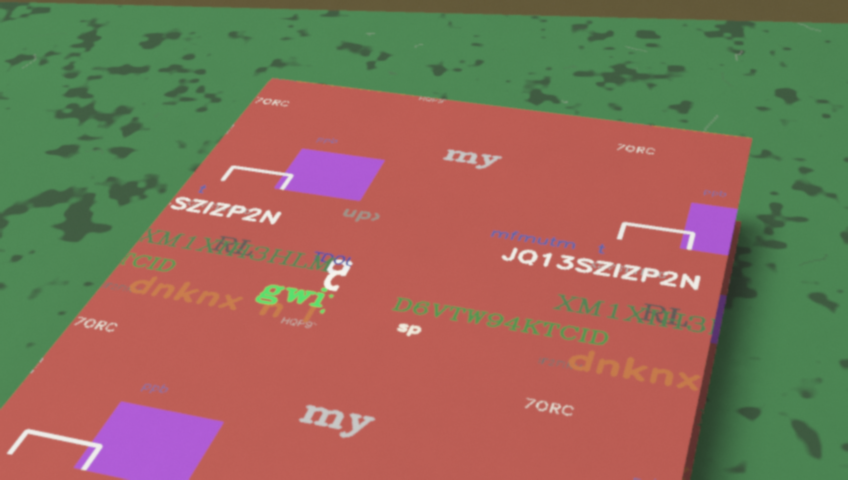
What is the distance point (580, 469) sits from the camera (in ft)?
0.725

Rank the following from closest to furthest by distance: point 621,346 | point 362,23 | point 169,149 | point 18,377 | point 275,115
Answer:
1. point 621,346
2. point 18,377
3. point 275,115
4. point 169,149
5. point 362,23

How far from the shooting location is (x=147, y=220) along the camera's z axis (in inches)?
12.89

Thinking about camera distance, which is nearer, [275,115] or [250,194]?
[250,194]

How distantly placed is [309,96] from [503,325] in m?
0.100

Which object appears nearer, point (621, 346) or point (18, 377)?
point (621, 346)

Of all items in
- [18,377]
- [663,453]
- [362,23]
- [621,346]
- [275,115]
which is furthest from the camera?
[362,23]

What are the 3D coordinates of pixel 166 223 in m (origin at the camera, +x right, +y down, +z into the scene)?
(-0.054, -0.003, 0.283)

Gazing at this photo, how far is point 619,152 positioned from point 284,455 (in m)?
0.116

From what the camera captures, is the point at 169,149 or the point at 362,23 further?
the point at 362,23

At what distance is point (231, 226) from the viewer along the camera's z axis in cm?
28.2

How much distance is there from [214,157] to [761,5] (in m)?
2.014

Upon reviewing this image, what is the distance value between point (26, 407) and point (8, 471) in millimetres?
16

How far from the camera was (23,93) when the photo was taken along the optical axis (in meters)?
0.382

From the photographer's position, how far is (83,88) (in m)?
0.383

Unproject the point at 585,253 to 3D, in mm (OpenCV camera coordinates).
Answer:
(33, 3, 270)

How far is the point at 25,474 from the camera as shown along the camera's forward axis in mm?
224

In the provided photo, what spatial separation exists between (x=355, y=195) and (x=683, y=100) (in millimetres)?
119

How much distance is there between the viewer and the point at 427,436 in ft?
0.750

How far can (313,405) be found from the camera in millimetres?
236

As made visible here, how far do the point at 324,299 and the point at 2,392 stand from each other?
7.3 centimetres

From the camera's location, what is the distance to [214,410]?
23.5 cm

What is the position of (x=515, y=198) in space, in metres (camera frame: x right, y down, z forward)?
(0.020, -0.009, 0.287)
